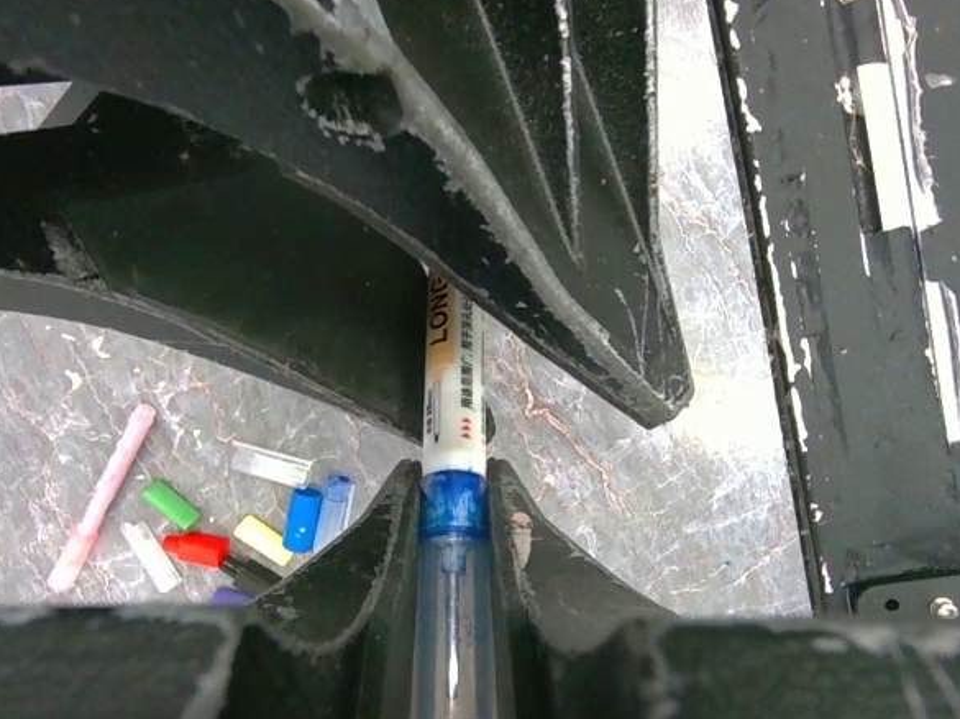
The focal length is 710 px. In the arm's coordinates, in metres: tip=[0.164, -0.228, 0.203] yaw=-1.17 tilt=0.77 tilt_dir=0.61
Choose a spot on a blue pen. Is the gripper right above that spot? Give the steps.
Blue pen: pixel (455, 531)
Going straight down, the gripper lands at: (542, 371)
Offset right in the picture ≈ 0.008 m (measured parallel to the ground, though from here the point appears left of the landing spot)
Offset up in the picture ≈ -0.001 m
Picture right, in the arm's axes = (cos(yaw), sin(yaw)) = (cos(-1.17), sin(-1.17)) = (0.390, -0.921)
Picture up, in the arm's axes = (-sin(yaw), cos(yaw)) = (0.921, 0.390)
Move = offset right × picture right + offset up × picture up = 0.008 × (0.390, -0.921) + (-0.001) × (0.921, 0.390) = (0.002, -0.008) m
Goal = tip + move = (0.164, -0.228) + (0.002, -0.008) = (0.166, -0.236) m
Distance to move = √(0.002² + (-0.008)²) = 0.008 m
Lined up (within 0.02 m)? 0.008 < 0.02, so yes
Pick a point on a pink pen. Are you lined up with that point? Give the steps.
Pink pen: pixel (77, 547)
Going straight down, the gripper lands at: (542, 371)
Offset right in the picture ≈ -0.250 m
Offset up in the picture ≈ -0.098 m
Picture right, in the arm's axes = (cos(yaw), sin(yaw)) = (cos(-1.17), sin(-1.17)) = (0.390, -0.921)
Picture up, in the arm's axes = (-sin(yaw), cos(yaw)) = (0.921, 0.390)
Move = offset right × picture right + offset up × picture up = -0.250 × (0.390, -0.921) + (-0.098) × (0.921, 0.390) = (-0.188, 0.192) m
Goal = tip + move = (0.164, -0.228) + (-0.188, 0.192) = (-0.024, -0.036) m
Distance to move = √((-0.188)² + 0.192²) = 0.269 m
Lined up (within 0.02 m)? 0.269 ≥ 0.02, so no
